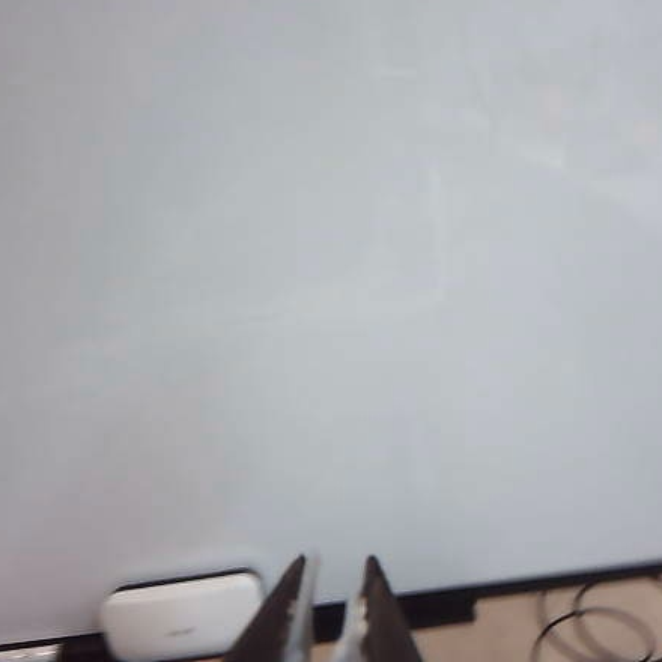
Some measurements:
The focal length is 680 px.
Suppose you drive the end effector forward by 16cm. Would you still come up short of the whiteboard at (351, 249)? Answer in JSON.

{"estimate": true}

